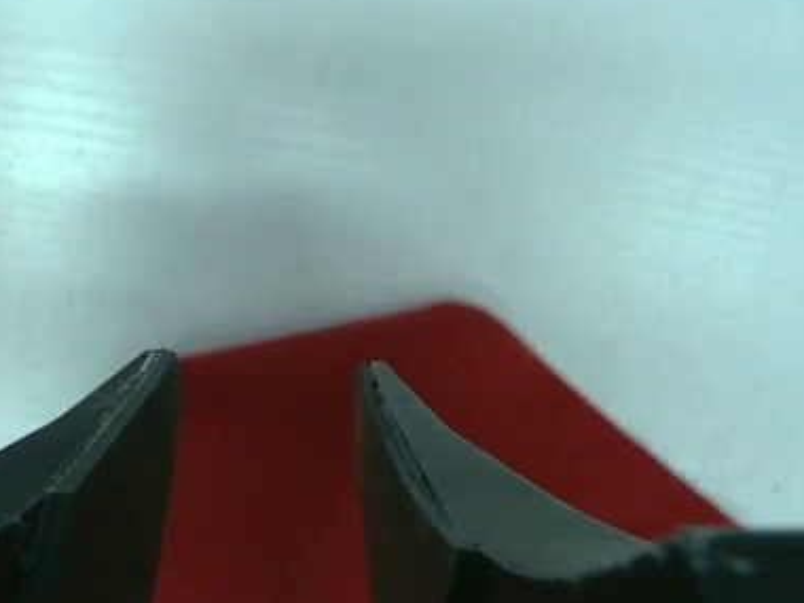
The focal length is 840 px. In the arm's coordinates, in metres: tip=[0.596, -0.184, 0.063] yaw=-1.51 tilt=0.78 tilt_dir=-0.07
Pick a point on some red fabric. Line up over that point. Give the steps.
Red fabric: at (252, 570)
Spot straight below the gripper: (248, 335)
Gap right in the image ≈ 0.002 m
Gap up in the image ≈ -0.057 m
Image right, in the arm's axes = (cos(yaw), sin(yaw)) = (cos(-1.51), sin(-1.51)) = (0.061, -0.998)
Image up, in the arm's axes = (-sin(yaw), cos(yaw)) = (0.998, 0.061)
Move = gap right * image right + gap up * image up = 0.002 * (0.061, -0.998) + (-0.057) * (0.998, 0.061) = (-0.057, -0.005) m
New position = tip + move = (0.596, -0.184) + (-0.057, -0.005) = (0.539, -0.189) m
Distance to move = sqrt((-0.057)^2 + (-0.005)^2) = 0.057 m
Lined up to begin with (within 0.02 m)? 0.057 >= 0.02, so no
